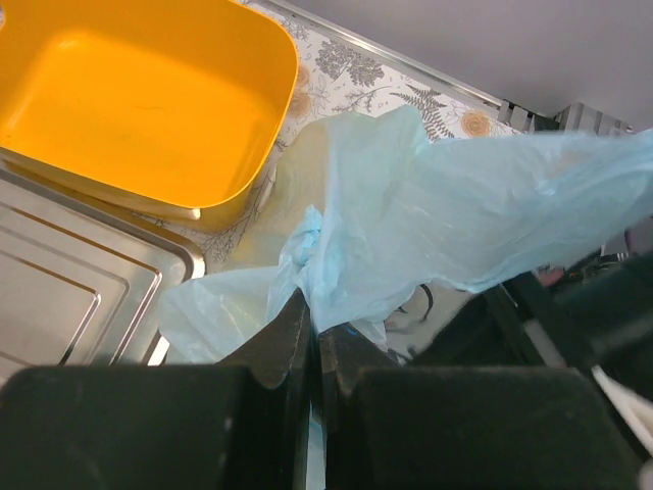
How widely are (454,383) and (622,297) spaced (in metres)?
0.167

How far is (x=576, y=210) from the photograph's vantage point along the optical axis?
0.167 meters

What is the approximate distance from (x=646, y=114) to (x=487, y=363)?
0.543 m

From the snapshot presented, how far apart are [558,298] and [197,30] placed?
0.422 meters

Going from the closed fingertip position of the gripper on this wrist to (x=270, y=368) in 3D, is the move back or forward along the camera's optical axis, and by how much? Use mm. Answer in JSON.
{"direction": "back", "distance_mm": 73}

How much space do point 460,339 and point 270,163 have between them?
31.8cm

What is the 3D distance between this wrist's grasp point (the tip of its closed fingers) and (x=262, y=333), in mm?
53

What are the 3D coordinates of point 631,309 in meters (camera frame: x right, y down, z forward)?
(0.121, 0.024, 0.153)

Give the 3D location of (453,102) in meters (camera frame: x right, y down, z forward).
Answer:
(0.179, -0.193, 0.527)

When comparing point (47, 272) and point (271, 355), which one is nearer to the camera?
point (271, 355)

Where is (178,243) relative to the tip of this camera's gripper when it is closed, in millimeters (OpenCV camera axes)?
(-146, -23, 270)

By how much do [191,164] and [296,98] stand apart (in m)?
0.154

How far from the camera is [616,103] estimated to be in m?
0.531

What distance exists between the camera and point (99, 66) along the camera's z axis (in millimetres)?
459

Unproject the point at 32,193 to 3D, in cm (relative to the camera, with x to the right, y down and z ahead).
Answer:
(-30.2, -5.8, 41.7)

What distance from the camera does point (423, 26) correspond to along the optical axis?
518 millimetres

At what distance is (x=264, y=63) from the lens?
42.2 cm

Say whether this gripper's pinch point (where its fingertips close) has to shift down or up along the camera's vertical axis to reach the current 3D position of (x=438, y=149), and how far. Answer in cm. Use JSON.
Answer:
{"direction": "up", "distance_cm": 6.0}

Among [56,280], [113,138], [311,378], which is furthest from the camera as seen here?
[113,138]

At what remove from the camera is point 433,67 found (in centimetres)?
56.7

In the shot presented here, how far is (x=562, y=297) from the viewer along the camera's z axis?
0.573 ft

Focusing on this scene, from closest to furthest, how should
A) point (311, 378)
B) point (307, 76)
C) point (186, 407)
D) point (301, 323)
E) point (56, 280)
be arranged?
point (186, 407) < point (311, 378) < point (301, 323) < point (56, 280) < point (307, 76)

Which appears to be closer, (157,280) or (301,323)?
(301,323)

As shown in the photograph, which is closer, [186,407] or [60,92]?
[186,407]

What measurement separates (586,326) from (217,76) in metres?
0.448

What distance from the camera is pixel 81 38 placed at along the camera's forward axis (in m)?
0.458

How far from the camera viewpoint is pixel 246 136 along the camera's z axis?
46.5 centimetres
